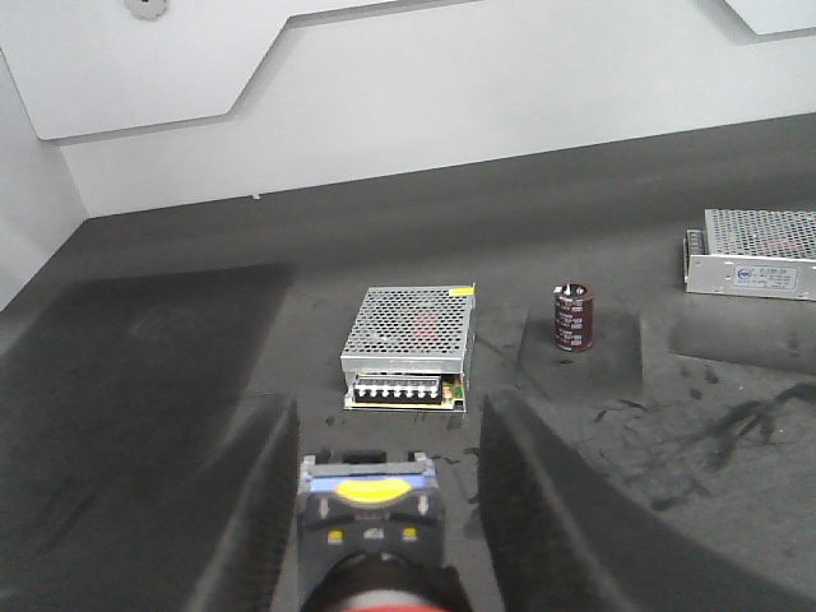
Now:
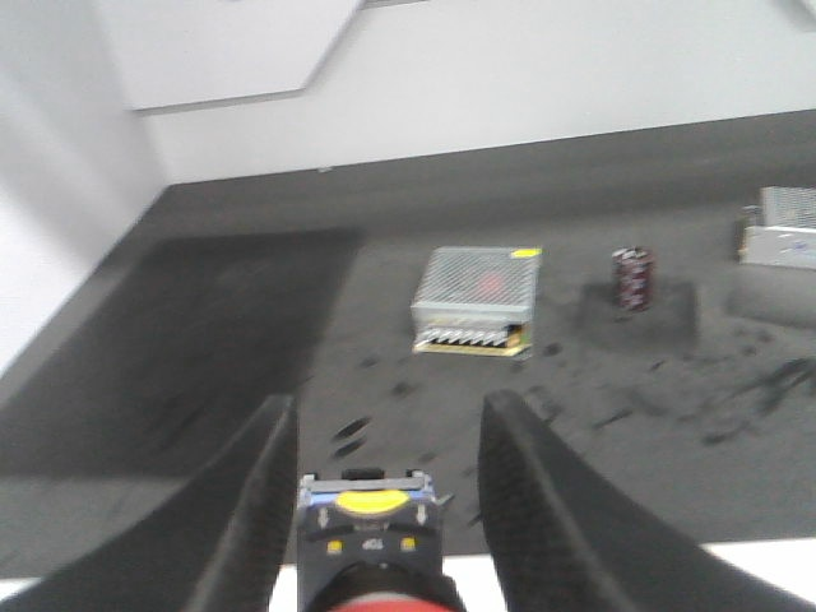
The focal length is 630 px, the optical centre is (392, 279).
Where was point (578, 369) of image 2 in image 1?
hidden
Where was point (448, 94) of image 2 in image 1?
[381, 116]
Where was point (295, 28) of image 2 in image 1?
[213, 51]
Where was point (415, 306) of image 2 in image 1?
[344, 356]
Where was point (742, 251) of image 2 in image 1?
[684, 280]
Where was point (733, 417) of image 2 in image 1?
[682, 475]
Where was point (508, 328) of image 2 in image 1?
[443, 378]
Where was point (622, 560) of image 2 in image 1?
on the gripper
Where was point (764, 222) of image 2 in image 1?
[705, 248]
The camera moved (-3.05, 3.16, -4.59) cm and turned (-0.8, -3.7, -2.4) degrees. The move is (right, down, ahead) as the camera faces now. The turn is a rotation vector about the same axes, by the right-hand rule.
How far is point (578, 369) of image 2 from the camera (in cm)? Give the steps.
Match in image 1: hidden, so can't triangulate
Depth by eye ≈ 49.9 cm
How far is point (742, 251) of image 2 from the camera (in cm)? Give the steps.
Match in image 1: (684, 280)
Lens distortion: small
Without the rotation = (684, 280) rotated by (0.8, 3.7, 2.4) degrees = (735, 285)
Disparity in y = 285 - 251 = 34 px
Pixels from centre = 285 - 279 = 6 px
Depth = (focal length · move down - pixels from centre · move ahead) / disparity = (630 · 3.16 - 6 · (-4.59)) / 34 = (1990.8 - (-27.54)) / 34 = 2018.34 / 34 = 59.4 cm
